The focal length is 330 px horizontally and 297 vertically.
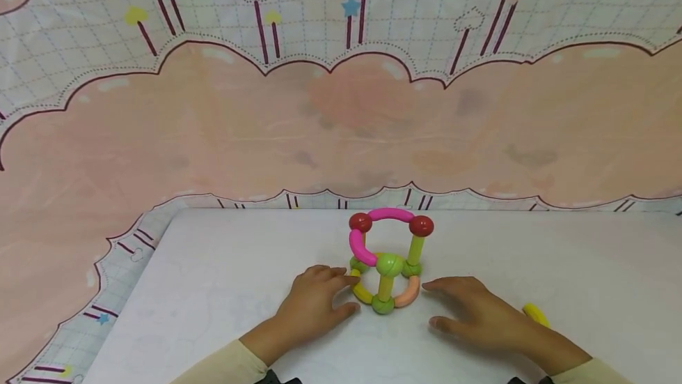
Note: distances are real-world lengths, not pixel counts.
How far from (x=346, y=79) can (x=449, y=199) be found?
34.2 cm

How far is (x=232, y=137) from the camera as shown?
1.778 ft

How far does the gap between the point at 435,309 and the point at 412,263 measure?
0.277ft

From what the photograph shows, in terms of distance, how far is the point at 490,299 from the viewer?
46.8 cm

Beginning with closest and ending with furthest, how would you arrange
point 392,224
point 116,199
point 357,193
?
point 116,199, point 357,193, point 392,224

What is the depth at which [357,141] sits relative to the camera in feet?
1.78

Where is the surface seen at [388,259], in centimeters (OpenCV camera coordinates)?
(6.2, 9.6, 43.3)

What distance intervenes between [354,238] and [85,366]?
48.4 centimetres

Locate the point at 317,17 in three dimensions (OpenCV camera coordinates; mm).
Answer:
(-27, -219, 388)

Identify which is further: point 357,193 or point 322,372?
point 357,193

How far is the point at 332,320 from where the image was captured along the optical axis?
47.0 centimetres

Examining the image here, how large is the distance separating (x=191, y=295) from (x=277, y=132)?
13.49 inches

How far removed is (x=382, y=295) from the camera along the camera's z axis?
49.2cm

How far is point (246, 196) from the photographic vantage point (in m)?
0.68

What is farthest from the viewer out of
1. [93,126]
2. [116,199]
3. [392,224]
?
[392,224]

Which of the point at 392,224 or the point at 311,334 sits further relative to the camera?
the point at 392,224

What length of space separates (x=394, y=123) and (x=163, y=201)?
464 millimetres

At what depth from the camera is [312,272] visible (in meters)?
0.52

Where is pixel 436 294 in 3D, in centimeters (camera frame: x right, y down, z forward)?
(15.5, 18.4, 54.5)

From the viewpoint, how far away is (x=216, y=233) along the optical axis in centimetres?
66.2

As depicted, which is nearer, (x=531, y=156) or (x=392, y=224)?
(x=531, y=156)

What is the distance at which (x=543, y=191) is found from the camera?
24.83 inches

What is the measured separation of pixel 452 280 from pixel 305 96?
36.3 centimetres
